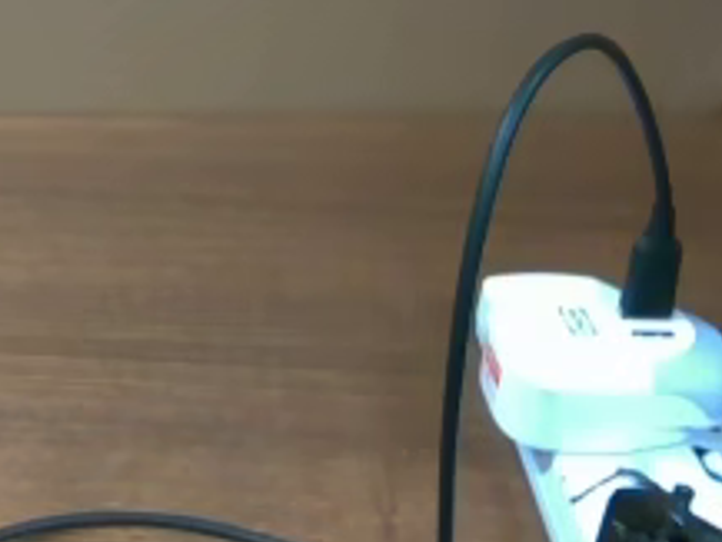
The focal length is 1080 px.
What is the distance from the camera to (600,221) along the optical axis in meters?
0.56

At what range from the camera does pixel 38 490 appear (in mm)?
358

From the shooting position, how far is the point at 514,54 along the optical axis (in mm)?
645

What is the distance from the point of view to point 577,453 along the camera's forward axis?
364mm

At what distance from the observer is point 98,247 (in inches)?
19.47

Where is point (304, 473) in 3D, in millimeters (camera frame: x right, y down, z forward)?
(-21, 68, 383)

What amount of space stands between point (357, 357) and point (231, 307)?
0.191ft

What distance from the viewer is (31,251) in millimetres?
486

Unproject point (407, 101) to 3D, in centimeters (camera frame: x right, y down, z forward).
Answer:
(2.5, -9.9, 65.1)

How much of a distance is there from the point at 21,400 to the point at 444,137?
0.31 metres

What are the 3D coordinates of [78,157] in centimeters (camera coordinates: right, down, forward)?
(-15.2, -6.0, 57.1)

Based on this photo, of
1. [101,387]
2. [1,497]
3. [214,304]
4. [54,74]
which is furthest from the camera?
[54,74]

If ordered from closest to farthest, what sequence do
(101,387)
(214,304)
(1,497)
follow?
(1,497)
(101,387)
(214,304)

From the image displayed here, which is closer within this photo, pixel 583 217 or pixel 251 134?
pixel 583 217

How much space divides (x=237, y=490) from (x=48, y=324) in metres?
0.12

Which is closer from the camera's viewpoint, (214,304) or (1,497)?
(1,497)

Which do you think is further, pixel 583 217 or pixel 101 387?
pixel 583 217

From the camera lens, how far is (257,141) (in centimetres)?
60.4

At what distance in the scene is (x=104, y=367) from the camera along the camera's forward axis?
0.42 meters

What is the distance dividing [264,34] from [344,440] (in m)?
0.29

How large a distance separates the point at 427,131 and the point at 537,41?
80mm

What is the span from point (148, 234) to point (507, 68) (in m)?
0.25

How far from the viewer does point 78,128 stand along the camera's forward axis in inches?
23.77
